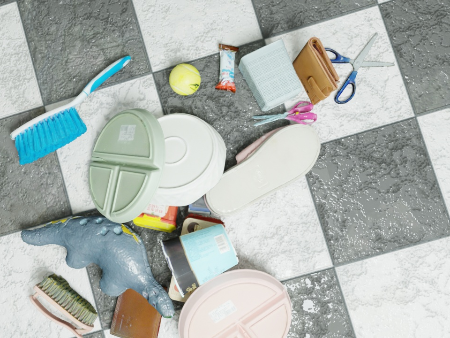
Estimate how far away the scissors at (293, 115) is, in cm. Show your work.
Opposite edges: (252, 117), (316, 115)
Real size across the line of sight ≈ 13.4 cm
Apparent size = √((316 − 252)² + (117 − 115)²) = 64 px
Focal length ≈ 430 px
Distance = focal length × real size ÷ apparent size = 430 × 13.4 ÷ 64 = 90.0 cm
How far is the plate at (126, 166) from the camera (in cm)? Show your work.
Opposite edges: (142, 109), (114, 222)
Real size across the line of sight ≈ 22.7 cm
Apparent size = √((142 − 114)² + (222 − 109)²) = 116 px
Distance = focal length × real size ÷ apparent size = 430 × 22.7 ÷ 116 = 84.1 cm
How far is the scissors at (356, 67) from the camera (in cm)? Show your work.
Opposite edges: (376, 33), (336, 102)
Real size across the line of sight ≈ 16.9 cm
Apparent size = √((376 − 336)² + (102 − 33)²) = 80 px
Distance = focal length × real size ÷ apparent size = 430 × 16.9 ÷ 80 = 90.8 cm
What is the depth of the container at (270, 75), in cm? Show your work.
Opposite edges: (258, 48), (284, 102)
Real size across the line of sight ≈ 12.2 cm
Apparent size = √((284 − 258)² + (102 − 48)²) = 60 px
Distance = focal length × real size ÷ apparent size = 430 × 12.2 ÷ 60 = 87.4 cm
